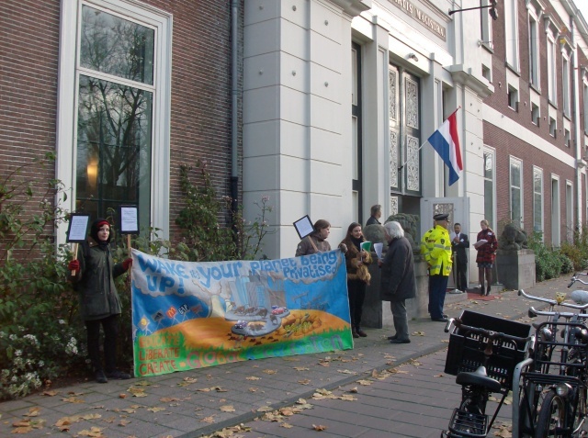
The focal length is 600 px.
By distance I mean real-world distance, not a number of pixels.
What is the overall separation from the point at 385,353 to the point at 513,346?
4.33 meters

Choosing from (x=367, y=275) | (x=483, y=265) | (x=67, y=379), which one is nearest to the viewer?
(x=67, y=379)

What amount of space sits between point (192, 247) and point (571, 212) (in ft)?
98.2

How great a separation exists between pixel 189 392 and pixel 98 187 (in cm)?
377

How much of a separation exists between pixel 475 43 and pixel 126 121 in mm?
14781

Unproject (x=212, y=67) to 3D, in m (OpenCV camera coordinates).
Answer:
(-1.40, -2.61, 10.28)

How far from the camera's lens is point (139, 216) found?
912 cm

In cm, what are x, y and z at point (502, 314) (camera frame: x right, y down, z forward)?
(424, 195, 1217)

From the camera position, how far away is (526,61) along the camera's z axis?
2658 cm

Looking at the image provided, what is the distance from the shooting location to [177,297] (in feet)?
22.3

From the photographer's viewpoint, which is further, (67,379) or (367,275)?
(367,275)

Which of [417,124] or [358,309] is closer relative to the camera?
[358,309]

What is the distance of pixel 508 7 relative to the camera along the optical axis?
948 inches

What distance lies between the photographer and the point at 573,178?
112ft

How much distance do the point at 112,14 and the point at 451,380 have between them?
680 cm

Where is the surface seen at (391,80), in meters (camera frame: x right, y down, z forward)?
(2.55, -3.62, 15.59)

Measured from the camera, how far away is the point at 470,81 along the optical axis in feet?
62.0

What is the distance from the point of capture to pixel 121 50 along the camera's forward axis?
8883mm

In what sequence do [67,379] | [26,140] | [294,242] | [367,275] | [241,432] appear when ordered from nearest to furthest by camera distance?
[241,432]
[67,379]
[26,140]
[367,275]
[294,242]

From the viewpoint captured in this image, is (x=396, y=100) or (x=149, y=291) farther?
(x=396, y=100)

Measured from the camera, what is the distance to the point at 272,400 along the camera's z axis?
5.69 meters

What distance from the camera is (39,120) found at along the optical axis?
24.8ft

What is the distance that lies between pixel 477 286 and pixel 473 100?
20.8 ft
